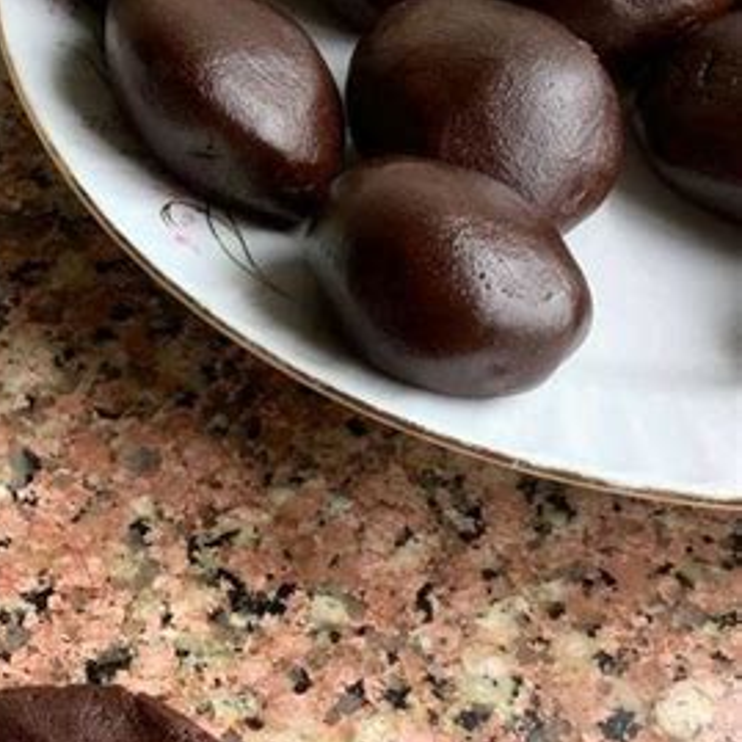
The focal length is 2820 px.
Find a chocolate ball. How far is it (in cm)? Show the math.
Location: (448, 279)
Edges: (324, 211), (575, 348)
Span in the image = √((575 − 324)² + (348 − 211)²) = 286 px
Real span ≈ 3.9 cm
Depth = focal length × real span ÷ span in the image = 2820 × 3.9 ÷ 286 = 38.5 cm
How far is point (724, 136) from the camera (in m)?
0.417
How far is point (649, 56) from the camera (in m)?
0.432
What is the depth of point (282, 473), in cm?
41.4
